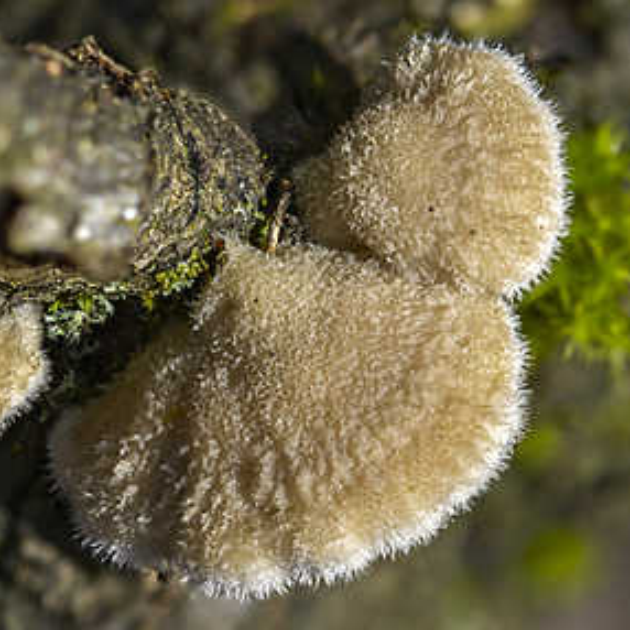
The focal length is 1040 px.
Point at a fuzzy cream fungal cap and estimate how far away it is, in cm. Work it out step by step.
Position in the image: (294, 424)
Endpoints: (73, 503), (523, 349)
Size in pixels = √((523 - 73)² + (503 - 349)²) = 476 px
Actual size ≈ 2.4 cm
Depth = focal length × actual size / size in pixels = 1040 × 2.4 / 476 = 5.2 cm
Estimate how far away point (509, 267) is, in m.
0.054
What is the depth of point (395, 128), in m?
0.054
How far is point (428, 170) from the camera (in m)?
0.053
